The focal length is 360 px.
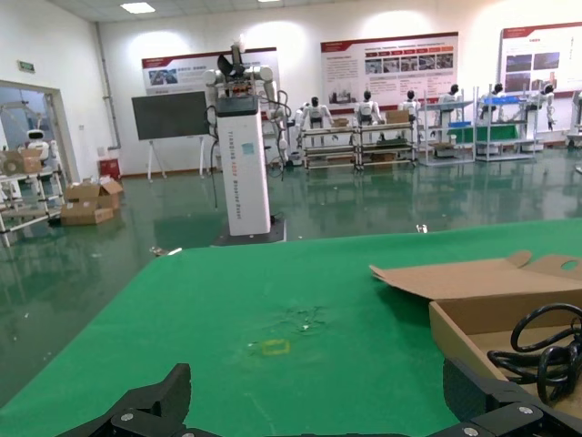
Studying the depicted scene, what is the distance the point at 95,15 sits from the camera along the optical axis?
618.4cm

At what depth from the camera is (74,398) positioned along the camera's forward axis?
1.460 ft

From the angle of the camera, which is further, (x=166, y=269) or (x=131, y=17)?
(x=131, y=17)

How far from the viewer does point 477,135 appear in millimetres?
5682

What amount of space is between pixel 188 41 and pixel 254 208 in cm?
484.2

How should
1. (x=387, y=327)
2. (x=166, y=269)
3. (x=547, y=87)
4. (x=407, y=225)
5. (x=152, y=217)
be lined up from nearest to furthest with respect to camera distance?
(x=387, y=327) → (x=166, y=269) → (x=407, y=225) → (x=152, y=217) → (x=547, y=87)

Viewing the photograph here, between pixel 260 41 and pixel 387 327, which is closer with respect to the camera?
pixel 387 327

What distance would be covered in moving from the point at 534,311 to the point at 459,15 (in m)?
7.263

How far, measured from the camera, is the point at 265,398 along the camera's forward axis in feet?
1.375

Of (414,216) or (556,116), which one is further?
(556,116)

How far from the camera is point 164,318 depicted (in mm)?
613

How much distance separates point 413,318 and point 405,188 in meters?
4.136

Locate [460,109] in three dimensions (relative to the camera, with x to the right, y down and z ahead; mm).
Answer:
(2875, -1787, 5921)

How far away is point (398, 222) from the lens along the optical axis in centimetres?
335.5

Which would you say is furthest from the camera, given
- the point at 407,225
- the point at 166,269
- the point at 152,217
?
the point at 152,217

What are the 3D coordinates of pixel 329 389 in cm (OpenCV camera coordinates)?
(4.9, 20.6, 42.5)

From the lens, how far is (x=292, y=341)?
20.49 inches

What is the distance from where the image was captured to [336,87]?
6.514 meters

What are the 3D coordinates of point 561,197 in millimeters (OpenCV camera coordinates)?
(2899, -208, 3745)

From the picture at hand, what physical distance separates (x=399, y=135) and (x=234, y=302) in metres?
5.755

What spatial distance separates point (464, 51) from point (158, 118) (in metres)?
5.550

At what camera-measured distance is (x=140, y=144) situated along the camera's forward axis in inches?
270.43

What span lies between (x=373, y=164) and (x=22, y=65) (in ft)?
17.772
